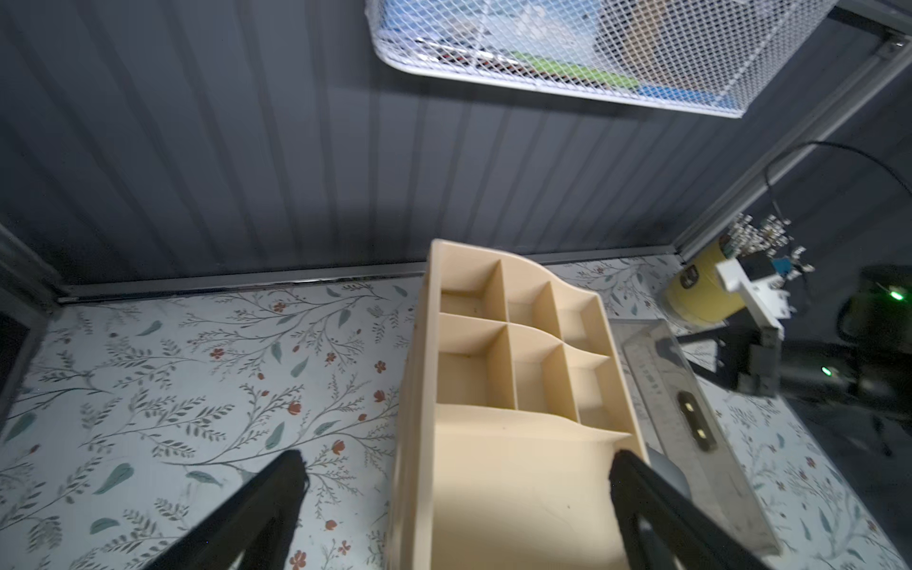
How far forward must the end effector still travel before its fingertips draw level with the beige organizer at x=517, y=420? Roughly 72 millimeters.
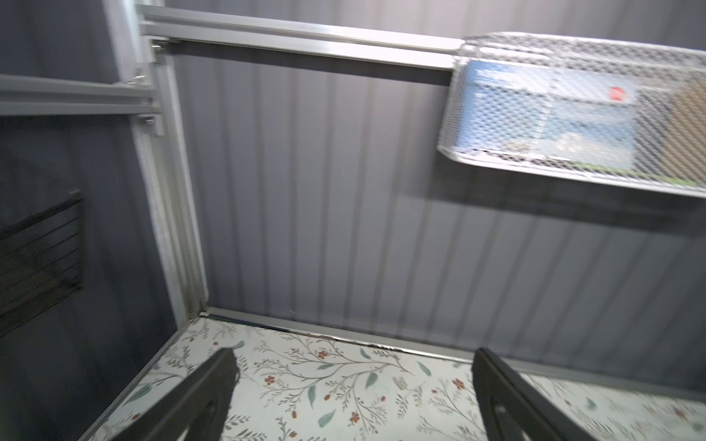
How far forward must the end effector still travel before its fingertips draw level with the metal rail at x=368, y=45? Roughly 311 millimeters.
